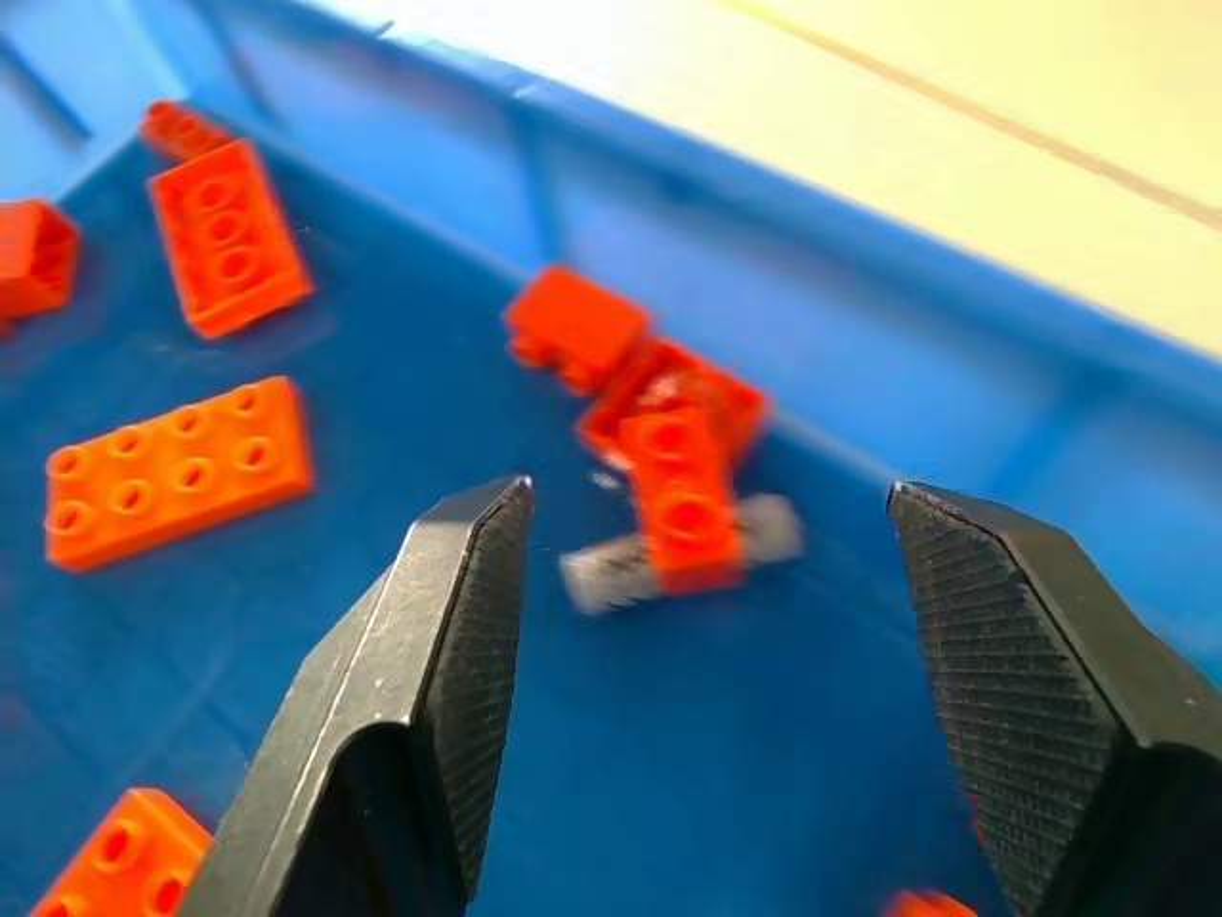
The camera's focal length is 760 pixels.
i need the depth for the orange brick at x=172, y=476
177 millimetres
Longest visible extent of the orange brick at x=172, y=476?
62 millimetres
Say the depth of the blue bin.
143 millimetres
